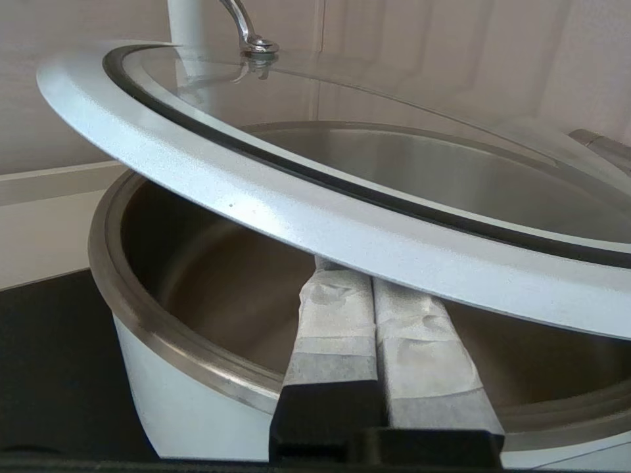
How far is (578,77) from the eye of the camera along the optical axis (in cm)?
34.9

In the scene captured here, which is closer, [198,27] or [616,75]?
[616,75]

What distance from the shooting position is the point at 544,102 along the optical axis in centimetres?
37.7

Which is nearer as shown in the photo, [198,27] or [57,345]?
[57,345]

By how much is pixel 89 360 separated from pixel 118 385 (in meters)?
0.034

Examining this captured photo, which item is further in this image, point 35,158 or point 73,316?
point 35,158

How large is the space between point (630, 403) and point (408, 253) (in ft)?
0.330

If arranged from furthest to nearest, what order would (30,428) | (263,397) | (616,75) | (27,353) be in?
(616,75)
(27,353)
(30,428)
(263,397)

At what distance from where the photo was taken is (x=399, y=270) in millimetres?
94

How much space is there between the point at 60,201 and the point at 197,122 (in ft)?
1.424

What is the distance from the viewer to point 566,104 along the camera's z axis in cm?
36.1

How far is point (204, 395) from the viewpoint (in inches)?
5.56

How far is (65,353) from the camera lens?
28.1 cm

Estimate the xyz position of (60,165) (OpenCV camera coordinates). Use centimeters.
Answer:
(-31.0, -8.7, 52.2)

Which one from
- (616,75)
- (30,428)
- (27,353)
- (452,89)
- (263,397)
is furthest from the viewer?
(452,89)

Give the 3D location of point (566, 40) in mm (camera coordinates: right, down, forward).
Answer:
(217, -170, 354)

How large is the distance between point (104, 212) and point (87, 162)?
0.368 m

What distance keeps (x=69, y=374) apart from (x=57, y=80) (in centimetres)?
20.1

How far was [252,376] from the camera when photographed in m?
0.128

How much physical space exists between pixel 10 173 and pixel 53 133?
0.066 metres

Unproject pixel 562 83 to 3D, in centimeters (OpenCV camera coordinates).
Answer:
(21.8, -13.5, 36.1)

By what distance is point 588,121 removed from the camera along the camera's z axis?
348 millimetres

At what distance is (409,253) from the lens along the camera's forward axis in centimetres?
9.4
